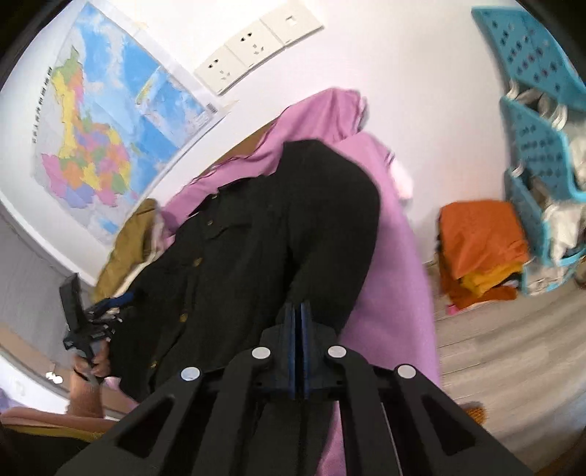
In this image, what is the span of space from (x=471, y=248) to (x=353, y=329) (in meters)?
0.51

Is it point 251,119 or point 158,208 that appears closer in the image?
point 251,119

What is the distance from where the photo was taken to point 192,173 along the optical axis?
1.742 feet

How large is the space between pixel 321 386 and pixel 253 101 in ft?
1.58

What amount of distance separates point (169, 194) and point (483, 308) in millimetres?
1152

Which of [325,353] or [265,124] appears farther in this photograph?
[265,124]

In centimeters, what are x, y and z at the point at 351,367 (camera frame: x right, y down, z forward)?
(1.9, 4.0, 6.7)

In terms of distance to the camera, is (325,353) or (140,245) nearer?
(325,353)

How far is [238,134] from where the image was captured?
447mm

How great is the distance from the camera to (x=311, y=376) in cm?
6.9

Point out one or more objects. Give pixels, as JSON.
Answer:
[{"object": "black garment", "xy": [293, 227]}, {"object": "wall map", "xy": [106, 128]}]

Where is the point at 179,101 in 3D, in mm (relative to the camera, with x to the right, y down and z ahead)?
(-252, -325, 368)

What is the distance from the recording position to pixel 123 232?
21.07 inches

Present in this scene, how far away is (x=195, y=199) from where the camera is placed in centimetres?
56.5

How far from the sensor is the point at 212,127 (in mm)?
429

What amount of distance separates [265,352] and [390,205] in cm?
18.7

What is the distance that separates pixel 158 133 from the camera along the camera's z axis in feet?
1.41

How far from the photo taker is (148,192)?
1.908 ft
